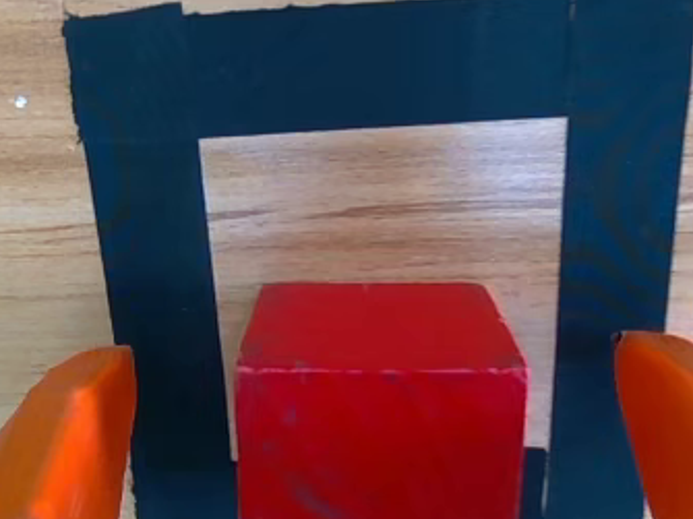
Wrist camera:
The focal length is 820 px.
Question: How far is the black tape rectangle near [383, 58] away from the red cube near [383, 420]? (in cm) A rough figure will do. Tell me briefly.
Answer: About 6 cm, straight-line.

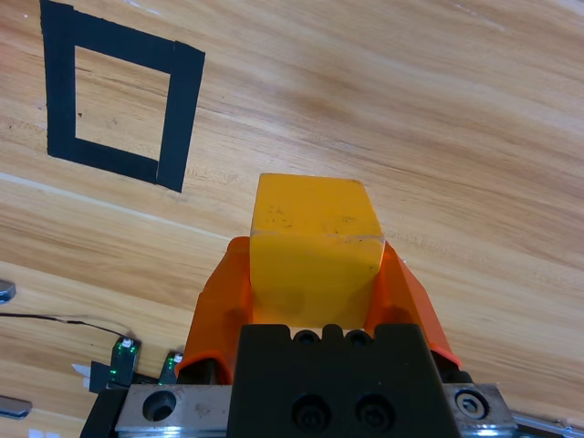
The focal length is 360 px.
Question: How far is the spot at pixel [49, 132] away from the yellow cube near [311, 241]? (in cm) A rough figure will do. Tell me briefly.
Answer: About 24 cm, straight-line.

